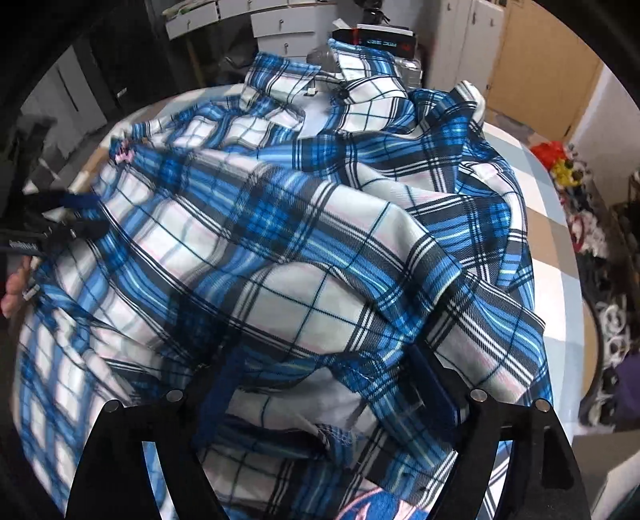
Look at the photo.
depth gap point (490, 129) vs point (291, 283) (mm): 113
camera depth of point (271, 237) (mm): 118
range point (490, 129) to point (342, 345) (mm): 319
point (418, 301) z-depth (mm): 99
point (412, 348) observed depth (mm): 98
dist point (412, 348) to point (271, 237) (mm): 84
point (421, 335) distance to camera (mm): 100
